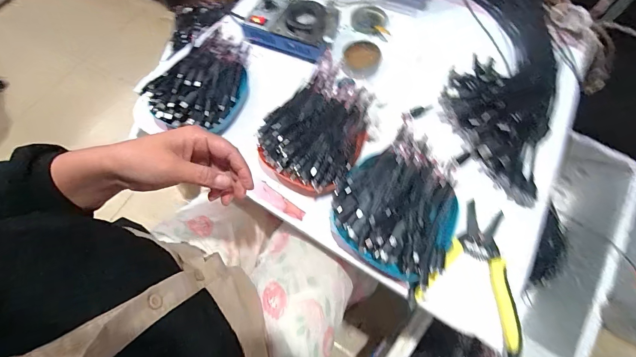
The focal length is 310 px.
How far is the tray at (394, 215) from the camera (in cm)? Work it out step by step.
Endpoints: (355, 166), (442, 270)
Actual size: about 17.0 cm
Size in pixels = sqrt((442 - 355)^2 + (270 - 166)^2) = 136 px
Distance from the camera = focal length * actual size / size in pixels = 310 * 17.0 / 136 = 38.8 cm
